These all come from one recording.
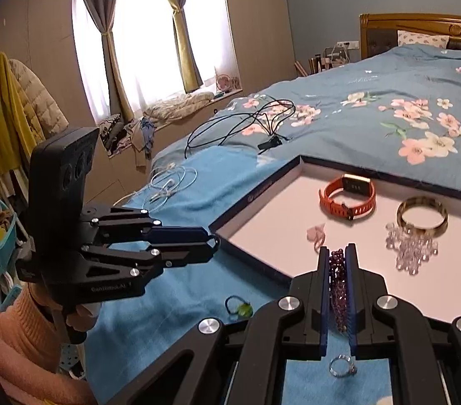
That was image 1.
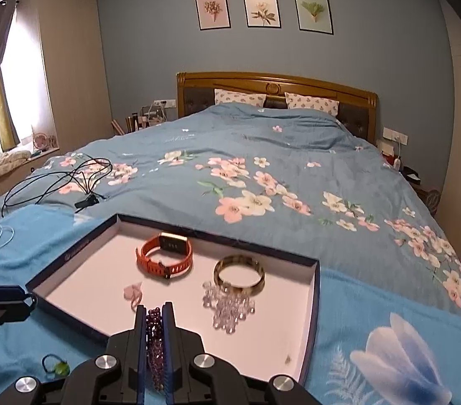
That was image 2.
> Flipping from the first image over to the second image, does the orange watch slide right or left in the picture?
left
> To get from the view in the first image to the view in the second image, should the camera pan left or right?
right
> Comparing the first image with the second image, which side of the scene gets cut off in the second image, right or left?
left
